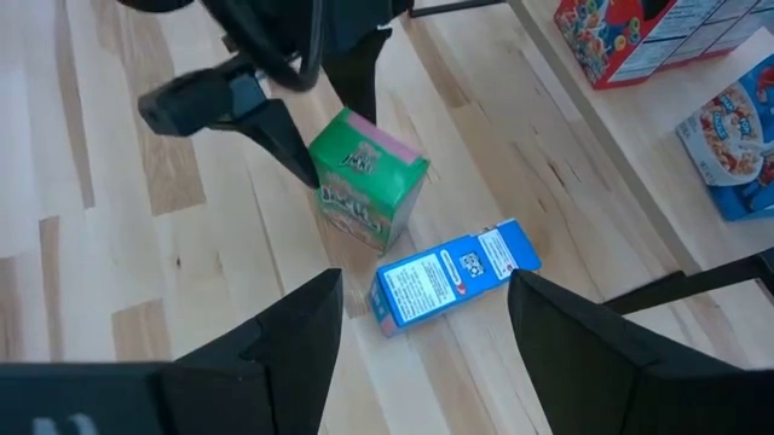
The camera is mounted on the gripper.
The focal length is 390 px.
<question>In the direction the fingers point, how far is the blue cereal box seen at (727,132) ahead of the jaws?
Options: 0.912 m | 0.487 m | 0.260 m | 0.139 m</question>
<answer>0.139 m</answer>
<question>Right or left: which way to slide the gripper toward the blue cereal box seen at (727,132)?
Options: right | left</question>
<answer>right</answer>
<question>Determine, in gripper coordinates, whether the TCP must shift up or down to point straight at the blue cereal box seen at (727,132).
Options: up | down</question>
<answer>up</answer>
